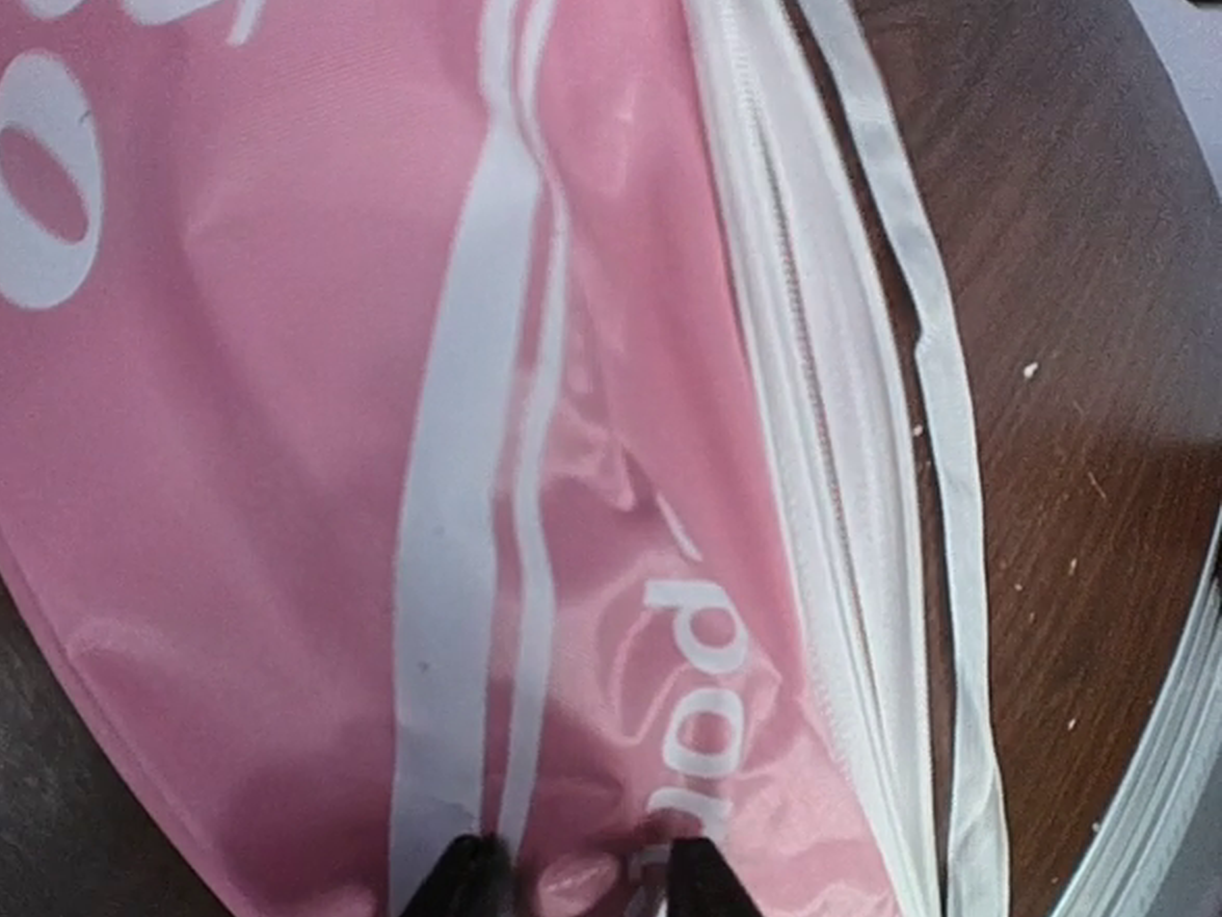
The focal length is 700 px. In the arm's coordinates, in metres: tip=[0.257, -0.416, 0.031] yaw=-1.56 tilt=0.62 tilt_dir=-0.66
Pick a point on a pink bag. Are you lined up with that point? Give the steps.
Pink bag: pixel (412, 377)
Where the gripper would land if it went straight down: (558, 847)
Gap right in the picture ≈ -0.023 m
Gap up in the picture ≈ 0.071 m
Picture right, in the arm's axes = (cos(yaw), sin(yaw)) = (cos(-1.56), sin(-1.56)) = (0.011, -1.000)
Picture up, in the arm's axes = (-sin(yaw), cos(yaw)) = (1.000, 0.011)
Move = gap right × picture right + gap up × picture up = -0.023 × (0.011, -1.000) + 0.071 × (1.000, 0.011) = (0.071, 0.024) m
Target = tip + move = (0.257, -0.416) + (0.071, 0.024) = (0.328, -0.392) m
Distance to move = √(0.071² + 0.024²) = 0.075 m
Lined up (within 0.02 m)? 0.075 ≥ 0.02, so no
